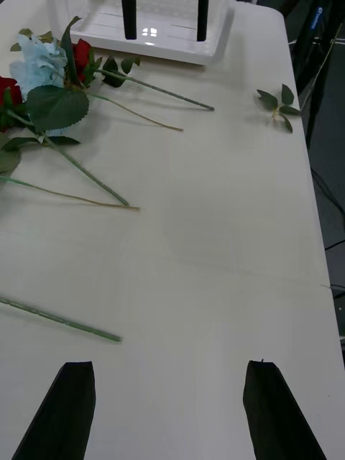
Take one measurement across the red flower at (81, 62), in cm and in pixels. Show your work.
Physical size ~ 7.2 cm
Edges: (81, 39), (81, 81)
Size in pixels = 81 - 39 = 42 px
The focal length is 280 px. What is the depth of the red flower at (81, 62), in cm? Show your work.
Depth = focal length * physical size / size in pixels = 280 * 7.2 / 42 = 48.0 cm
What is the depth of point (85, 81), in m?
0.522
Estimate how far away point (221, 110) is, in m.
0.553
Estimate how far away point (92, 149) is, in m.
0.462
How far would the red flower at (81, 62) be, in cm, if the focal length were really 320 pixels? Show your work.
Depth = focal length * physical size / size in pixels = 320 * 7.2 / 42 = 54.9 cm
